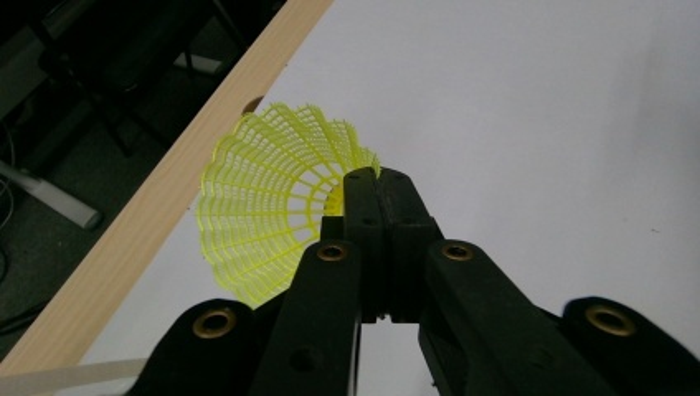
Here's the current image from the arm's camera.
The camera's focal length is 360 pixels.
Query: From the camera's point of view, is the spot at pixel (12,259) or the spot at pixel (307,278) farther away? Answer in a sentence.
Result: The spot at pixel (12,259) is further.
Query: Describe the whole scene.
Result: A black gripper reaches in from the bottom over a white surface with a light wooden edge, and a yellow-green shuttlecock is by its jaws near that edge. Beyond the edge, on the left, is a dark floor with what look like furniture legs and cables.
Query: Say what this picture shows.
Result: A black gripper with its jaws closed is in front of a bright yellow shuttlecock on a white tabletop.
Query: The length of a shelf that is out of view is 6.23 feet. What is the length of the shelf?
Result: 6.23 feet
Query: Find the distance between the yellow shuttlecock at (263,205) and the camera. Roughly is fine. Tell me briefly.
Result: Looks like 16 centimeters.
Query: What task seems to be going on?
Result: Gripping or reaching for a shuttlecock
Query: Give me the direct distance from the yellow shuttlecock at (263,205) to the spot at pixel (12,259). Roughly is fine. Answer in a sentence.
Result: I get 157 centimeters.
